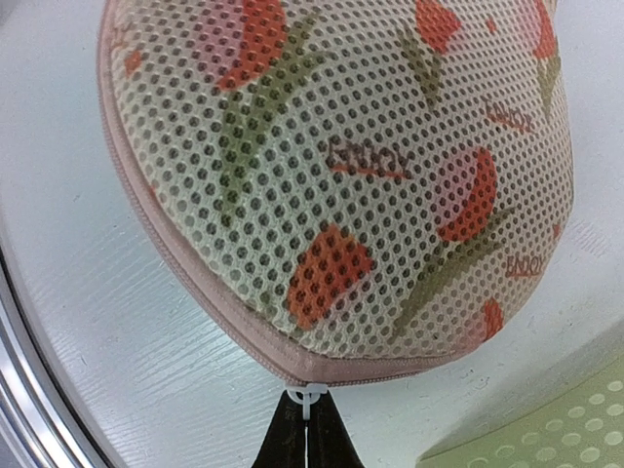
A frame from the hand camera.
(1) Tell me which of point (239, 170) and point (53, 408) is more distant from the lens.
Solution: Point (53, 408)
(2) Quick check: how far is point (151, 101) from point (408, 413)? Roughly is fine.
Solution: 17 cm
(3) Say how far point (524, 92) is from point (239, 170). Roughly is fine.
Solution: 14 cm
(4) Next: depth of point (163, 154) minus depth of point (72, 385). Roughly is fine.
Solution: -8 cm
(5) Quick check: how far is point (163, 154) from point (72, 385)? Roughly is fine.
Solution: 17 cm
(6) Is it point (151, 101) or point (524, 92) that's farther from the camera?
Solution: Point (524, 92)
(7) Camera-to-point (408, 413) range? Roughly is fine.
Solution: 14 cm
